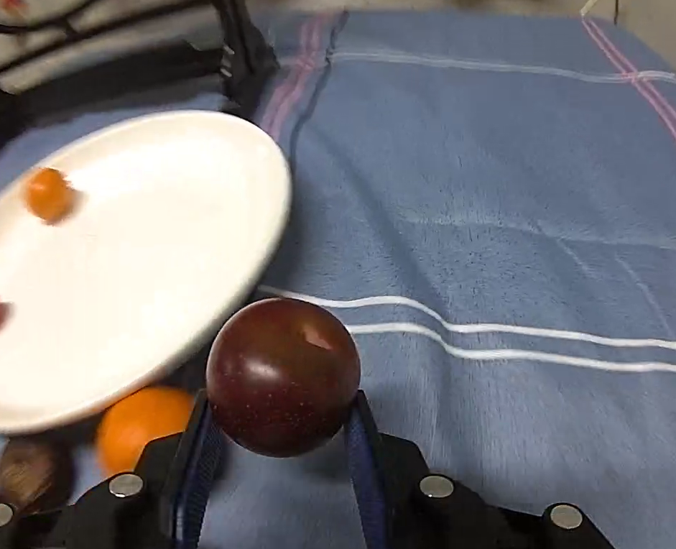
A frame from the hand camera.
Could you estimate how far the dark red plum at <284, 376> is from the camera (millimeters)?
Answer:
98
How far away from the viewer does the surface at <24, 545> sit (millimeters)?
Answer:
52
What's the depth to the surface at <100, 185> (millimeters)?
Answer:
296
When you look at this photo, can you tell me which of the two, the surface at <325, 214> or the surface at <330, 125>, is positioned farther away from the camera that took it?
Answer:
surface at <330, 125>
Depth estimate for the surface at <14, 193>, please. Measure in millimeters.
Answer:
277
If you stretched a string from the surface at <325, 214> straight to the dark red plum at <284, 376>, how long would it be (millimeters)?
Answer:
162
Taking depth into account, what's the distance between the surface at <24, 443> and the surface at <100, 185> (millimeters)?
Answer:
211
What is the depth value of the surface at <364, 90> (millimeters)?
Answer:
357
